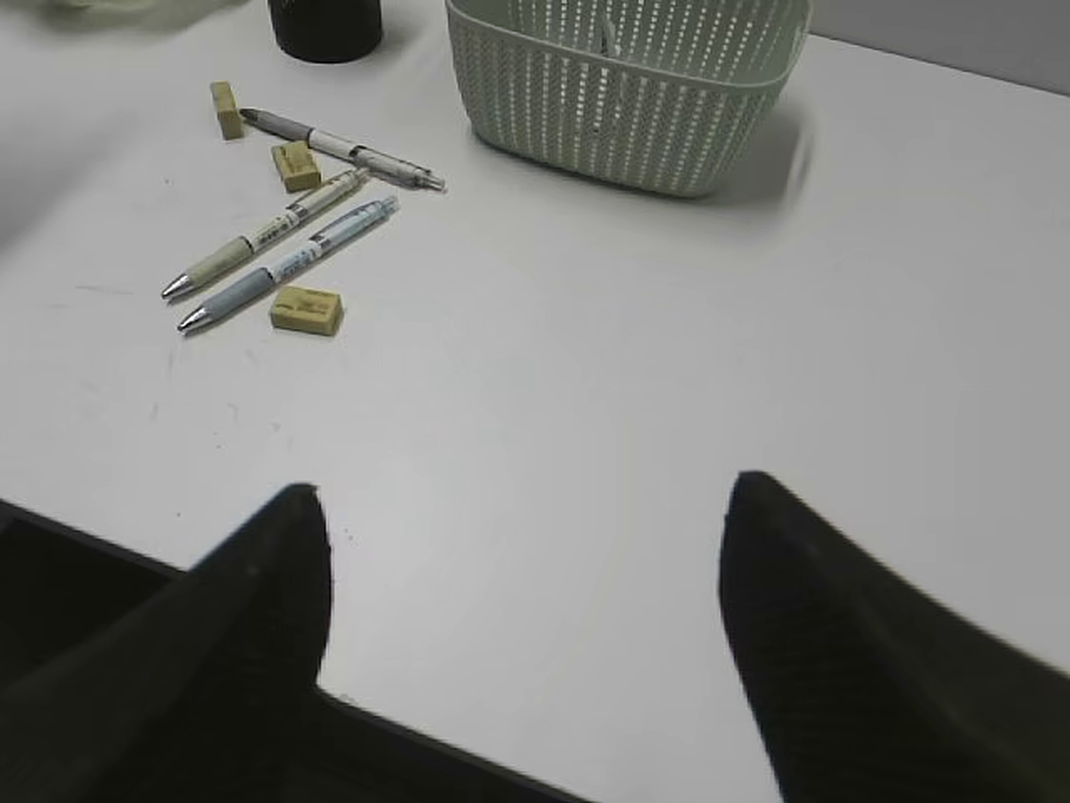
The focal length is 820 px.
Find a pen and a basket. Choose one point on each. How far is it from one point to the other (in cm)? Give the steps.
Pen: at (373, 213), depth: about 48.0 cm
Basket: at (637, 92), depth: about 45.5 cm
Difference across the image: about 16.3 cm
Depth difference = 48.0 - 45.5 = 2.5 cm
Distance = sqrt(difference across the image^2 + depth difference^2) = sqrt(16.3^2 + 2.5^2) = 16.5 cm
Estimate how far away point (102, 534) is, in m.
0.36
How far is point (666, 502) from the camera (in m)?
0.38
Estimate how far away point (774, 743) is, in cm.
10.4
